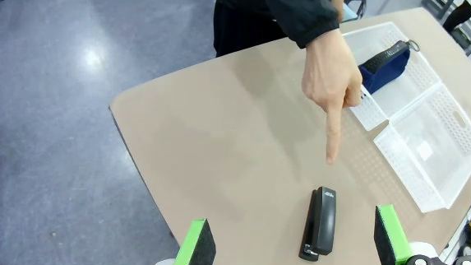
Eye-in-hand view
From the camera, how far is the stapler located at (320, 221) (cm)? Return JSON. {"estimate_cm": 43.5}
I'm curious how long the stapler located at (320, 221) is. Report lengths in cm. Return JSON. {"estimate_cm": 12.1}
